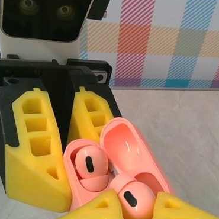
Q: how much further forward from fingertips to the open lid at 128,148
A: 1.1 inches
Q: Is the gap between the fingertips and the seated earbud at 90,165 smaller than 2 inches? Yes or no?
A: Yes
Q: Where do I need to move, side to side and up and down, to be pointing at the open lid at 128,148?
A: 0.2 inches left, 0.4 inches up
